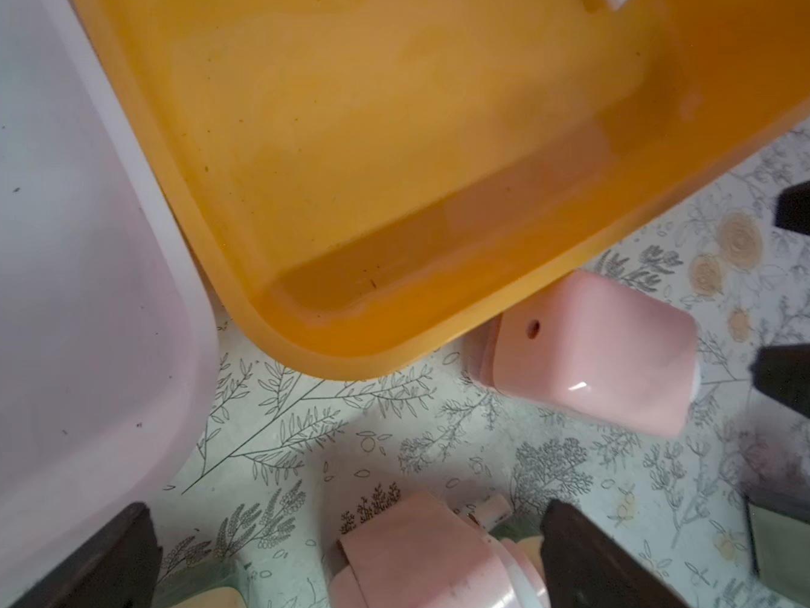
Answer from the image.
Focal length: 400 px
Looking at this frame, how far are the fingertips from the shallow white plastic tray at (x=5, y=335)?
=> 7.2 inches
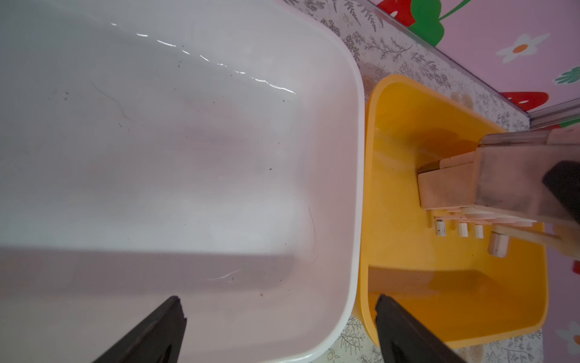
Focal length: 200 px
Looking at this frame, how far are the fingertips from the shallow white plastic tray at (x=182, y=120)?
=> 6.7 inches
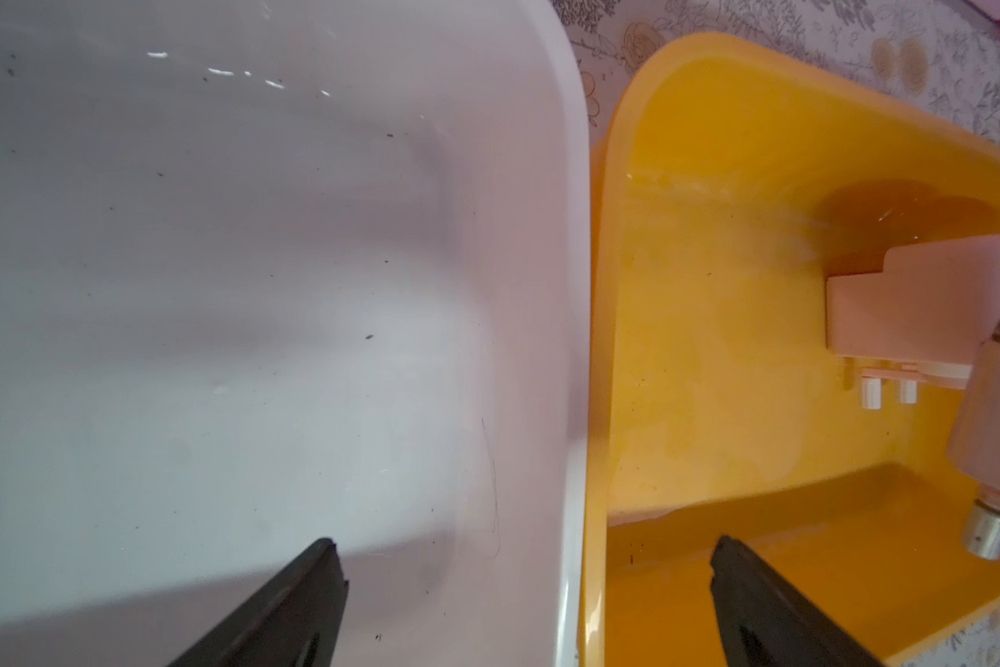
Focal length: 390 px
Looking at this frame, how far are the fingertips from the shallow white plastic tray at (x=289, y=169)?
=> 5.8 inches
